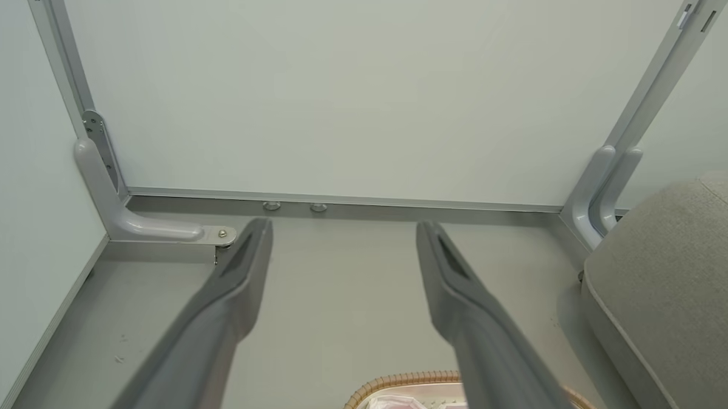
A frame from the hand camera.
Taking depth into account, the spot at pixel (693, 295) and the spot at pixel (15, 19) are 89.3 cm apart.
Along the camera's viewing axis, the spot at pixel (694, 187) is 50.7 cm out.
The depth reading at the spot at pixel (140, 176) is 70.7 cm.
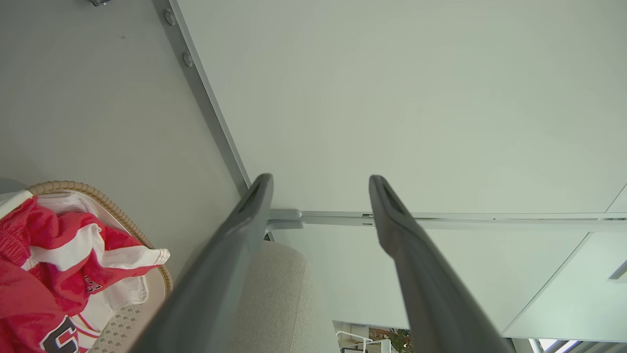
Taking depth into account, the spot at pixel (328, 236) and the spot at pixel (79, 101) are 85.4 cm apart.
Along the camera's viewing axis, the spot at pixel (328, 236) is 100.5 cm out.
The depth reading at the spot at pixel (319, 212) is 93.3 cm.
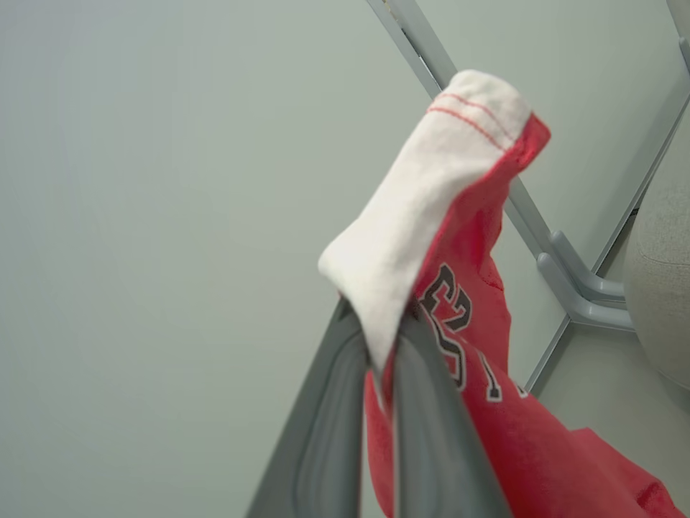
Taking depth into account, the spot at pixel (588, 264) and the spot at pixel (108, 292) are 93.7 cm apart.
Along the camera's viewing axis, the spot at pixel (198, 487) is 47.4 cm out.
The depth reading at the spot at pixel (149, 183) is 44.1 cm.
